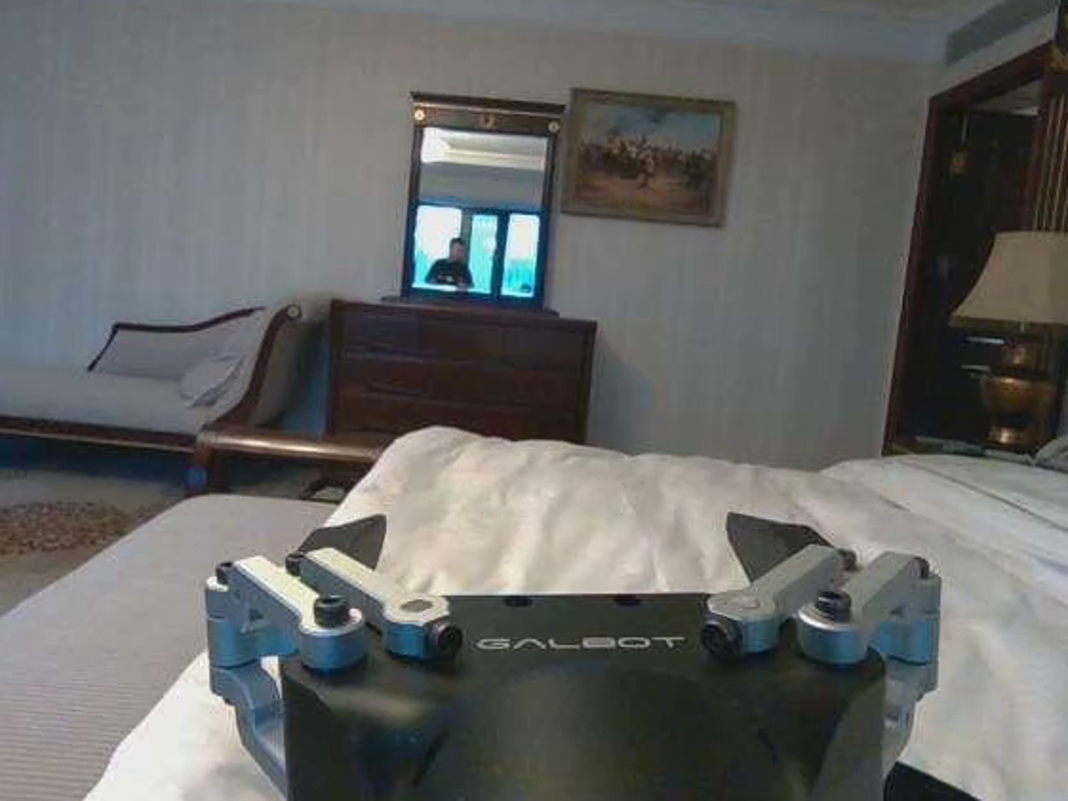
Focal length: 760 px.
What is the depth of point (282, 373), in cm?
311.5
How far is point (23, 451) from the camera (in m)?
3.35
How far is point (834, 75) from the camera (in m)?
3.54
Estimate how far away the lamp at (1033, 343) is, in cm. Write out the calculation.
Real size: about 55.3 cm
Endpoints: (1001, 235), (1051, 402)
Size in the image = sqrt((1051 - 1001)^2 + (402 - 235)^2) = 174 px
Depth = focal length * real size / size in the image = 760 * 55.3 / 174 = 241.5 cm
